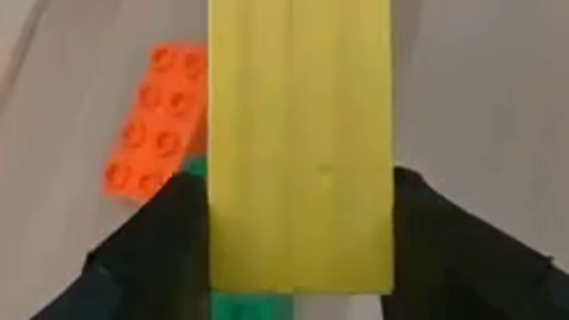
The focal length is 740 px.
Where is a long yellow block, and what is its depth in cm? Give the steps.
Pixel: (300, 62)
Opposite edges: (209, 20), (388, 20)
Apparent size = 388 − 209 = 179 px
Actual size ≈ 2.3 cm
Distance from the camera = focal length × actual size ÷ apparent size = 740 × 2.3 ÷ 179 = 9.5 cm
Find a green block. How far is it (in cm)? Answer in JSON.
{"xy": [250, 316], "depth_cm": 22.4}
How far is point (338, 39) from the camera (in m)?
0.09
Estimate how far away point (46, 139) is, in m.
0.32
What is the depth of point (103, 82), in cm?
32.2
